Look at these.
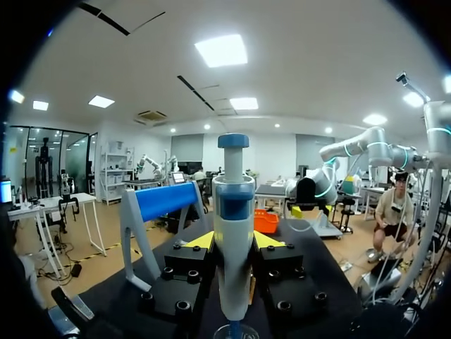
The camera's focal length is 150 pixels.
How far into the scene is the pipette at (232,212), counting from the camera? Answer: about 0.08 meters
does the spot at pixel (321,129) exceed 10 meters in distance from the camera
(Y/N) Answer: N
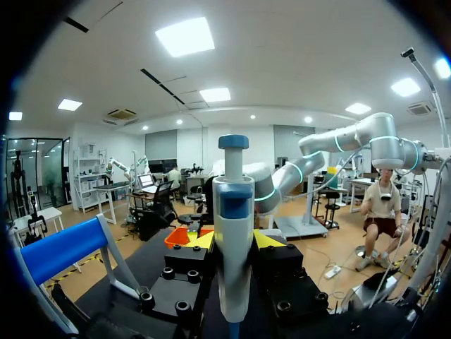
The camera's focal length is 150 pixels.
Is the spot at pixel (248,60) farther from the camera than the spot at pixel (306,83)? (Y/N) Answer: N
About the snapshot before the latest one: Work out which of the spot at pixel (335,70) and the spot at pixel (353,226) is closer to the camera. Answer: the spot at pixel (335,70)
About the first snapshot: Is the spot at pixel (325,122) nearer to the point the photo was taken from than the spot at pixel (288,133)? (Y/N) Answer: Y
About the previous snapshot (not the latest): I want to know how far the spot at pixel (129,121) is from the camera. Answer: about 3.72 meters
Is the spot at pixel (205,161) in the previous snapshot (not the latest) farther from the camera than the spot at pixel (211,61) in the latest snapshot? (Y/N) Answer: Y
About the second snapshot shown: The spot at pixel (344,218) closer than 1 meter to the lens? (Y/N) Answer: N
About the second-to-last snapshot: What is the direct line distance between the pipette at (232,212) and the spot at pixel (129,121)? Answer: about 5.26 meters
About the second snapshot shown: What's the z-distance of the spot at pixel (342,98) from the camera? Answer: about 2.40 meters
